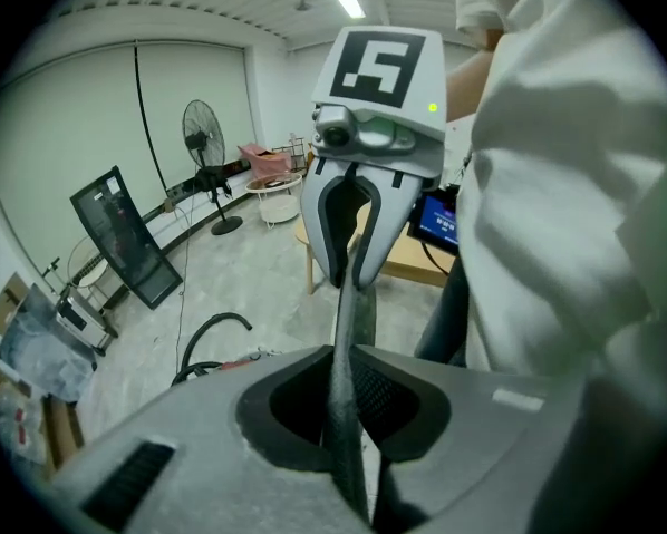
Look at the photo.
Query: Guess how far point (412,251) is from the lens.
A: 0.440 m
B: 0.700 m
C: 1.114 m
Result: B
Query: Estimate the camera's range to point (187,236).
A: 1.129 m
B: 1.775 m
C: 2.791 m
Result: B
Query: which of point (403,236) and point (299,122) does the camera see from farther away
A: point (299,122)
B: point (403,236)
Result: A
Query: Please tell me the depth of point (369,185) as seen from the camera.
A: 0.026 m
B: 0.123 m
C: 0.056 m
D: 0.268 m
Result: B
